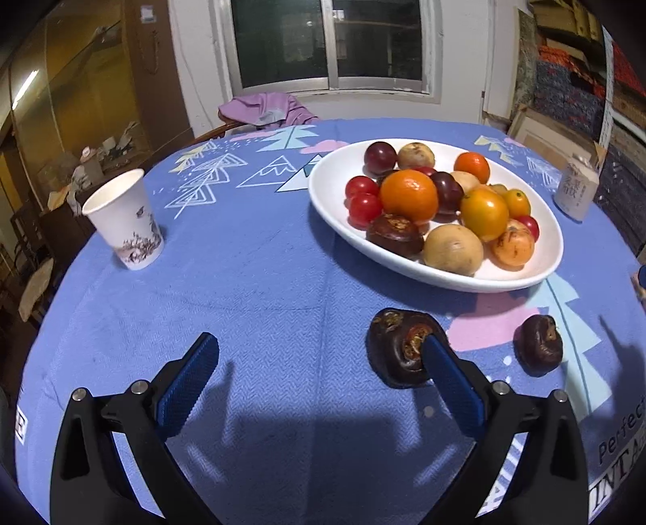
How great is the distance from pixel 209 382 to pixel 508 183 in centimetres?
35.5

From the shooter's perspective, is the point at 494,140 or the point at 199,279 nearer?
the point at 199,279

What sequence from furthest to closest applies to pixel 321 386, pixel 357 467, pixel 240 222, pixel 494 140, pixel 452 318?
pixel 494 140 > pixel 240 222 > pixel 452 318 > pixel 321 386 > pixel 357 467

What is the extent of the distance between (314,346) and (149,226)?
0.189m

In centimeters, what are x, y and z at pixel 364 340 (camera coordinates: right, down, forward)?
(2.7, 4.5, 14.3)

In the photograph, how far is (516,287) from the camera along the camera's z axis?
115mm

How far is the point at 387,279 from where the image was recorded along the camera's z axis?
173 millimetres

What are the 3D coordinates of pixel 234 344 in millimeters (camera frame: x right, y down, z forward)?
(-54, 50, 146)

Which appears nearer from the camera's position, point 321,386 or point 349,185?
point 321,386

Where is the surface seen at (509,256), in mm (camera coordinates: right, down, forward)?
(142, -7, 146)

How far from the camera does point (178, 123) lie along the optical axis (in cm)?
96.8

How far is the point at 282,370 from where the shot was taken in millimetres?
133

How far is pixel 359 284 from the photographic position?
172 millimetres

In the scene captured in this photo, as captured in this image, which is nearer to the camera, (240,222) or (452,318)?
(452,318)

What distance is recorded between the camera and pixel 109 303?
6.77 inches

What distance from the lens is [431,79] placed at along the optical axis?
3.296 feet

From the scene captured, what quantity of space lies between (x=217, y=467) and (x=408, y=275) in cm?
15.7

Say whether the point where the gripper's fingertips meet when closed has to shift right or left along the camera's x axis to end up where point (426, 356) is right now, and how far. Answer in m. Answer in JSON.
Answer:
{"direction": "right", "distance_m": 0.050}

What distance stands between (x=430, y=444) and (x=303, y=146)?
40.3cm

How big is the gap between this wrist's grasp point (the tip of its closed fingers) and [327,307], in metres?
0.032

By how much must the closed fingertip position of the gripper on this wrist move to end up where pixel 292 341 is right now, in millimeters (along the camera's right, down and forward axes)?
(-16, 11, 16)

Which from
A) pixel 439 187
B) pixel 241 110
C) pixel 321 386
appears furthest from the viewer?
pixel 241 110

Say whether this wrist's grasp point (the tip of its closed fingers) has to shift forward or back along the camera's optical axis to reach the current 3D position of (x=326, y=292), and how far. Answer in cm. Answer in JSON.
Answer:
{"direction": "forward", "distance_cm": 3.8}

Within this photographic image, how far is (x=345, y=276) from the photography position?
17.8 centimetres

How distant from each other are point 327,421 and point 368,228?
4.89 inches

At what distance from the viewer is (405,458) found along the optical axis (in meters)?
0.091

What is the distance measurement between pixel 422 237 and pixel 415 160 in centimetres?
12.8
